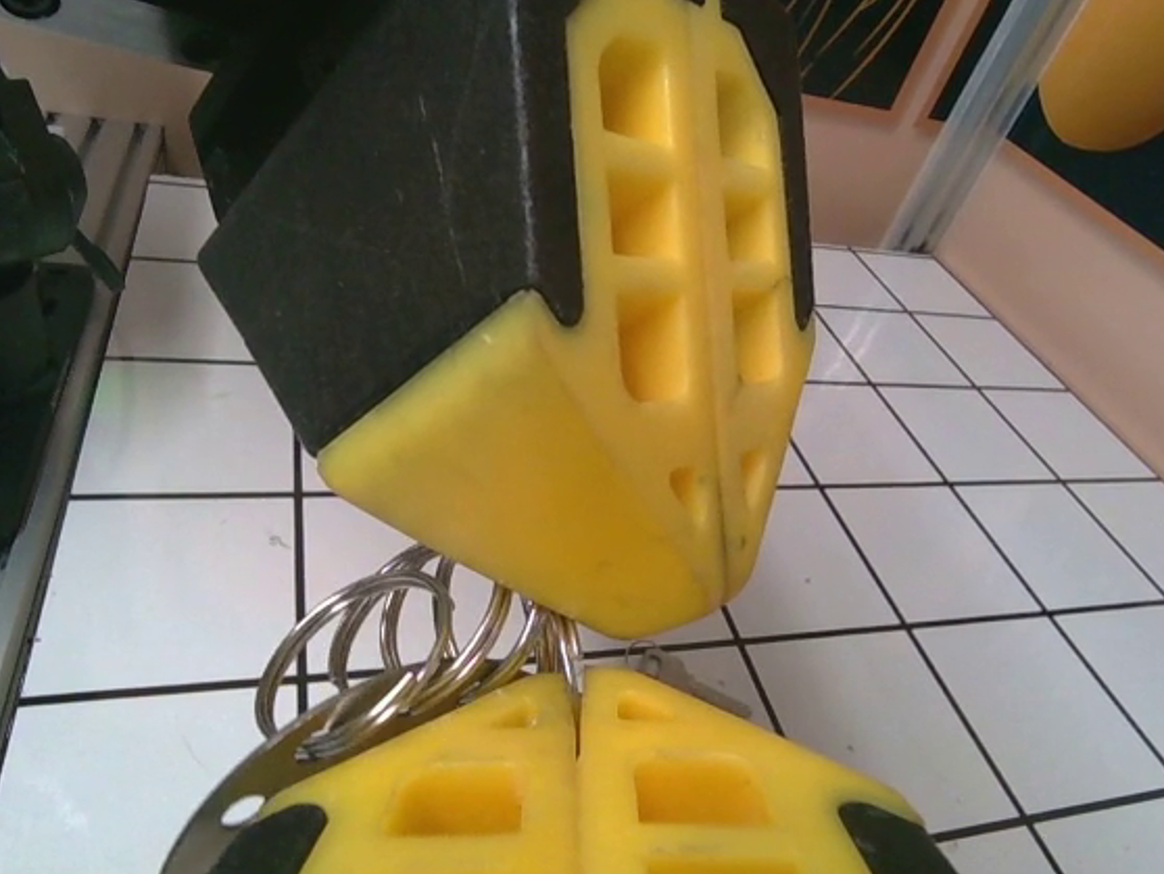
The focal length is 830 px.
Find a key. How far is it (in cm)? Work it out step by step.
Position in the image: (645, 656)
Endpoints: (628, 649), (750, 707)
Span in the image = √((750 − 628)² + (707 − 649)²) = 135 px
Physical span ≈ 6.0 cm
Depth = focal length × physical span / span in the image = 830 × 6.0 / 135 = 36.9 cm
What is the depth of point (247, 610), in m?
0.343
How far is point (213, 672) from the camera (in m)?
0.320
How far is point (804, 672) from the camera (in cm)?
38.8
